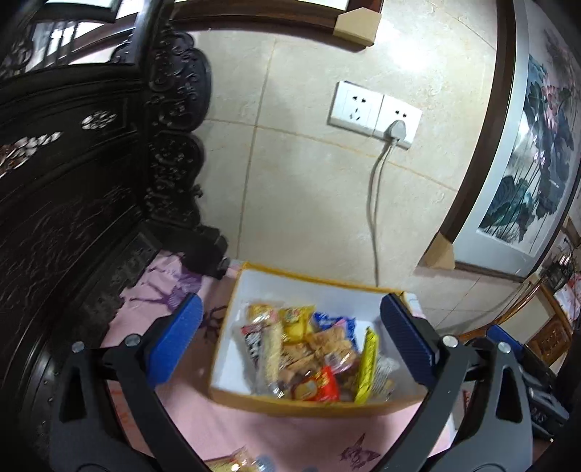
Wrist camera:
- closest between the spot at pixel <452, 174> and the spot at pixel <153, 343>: The spot at pixel <153, 343>.
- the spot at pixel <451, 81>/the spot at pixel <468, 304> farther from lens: The spot at pixel <468, 304>.
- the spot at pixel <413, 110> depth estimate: 338 millimeters.
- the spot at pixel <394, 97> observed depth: 332 millimeters.
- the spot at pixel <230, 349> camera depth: 351 millimeters.
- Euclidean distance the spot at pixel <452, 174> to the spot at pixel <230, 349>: 588 millimeters.
